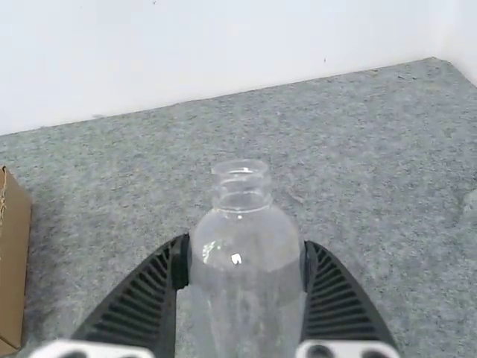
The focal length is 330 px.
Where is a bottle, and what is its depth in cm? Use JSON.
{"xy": [246, 266], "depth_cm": 11.8}
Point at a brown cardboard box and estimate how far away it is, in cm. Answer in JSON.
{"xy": [16, 204], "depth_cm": 30.4}
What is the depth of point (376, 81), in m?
0.480
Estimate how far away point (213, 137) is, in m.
0.408
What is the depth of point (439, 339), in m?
0.237
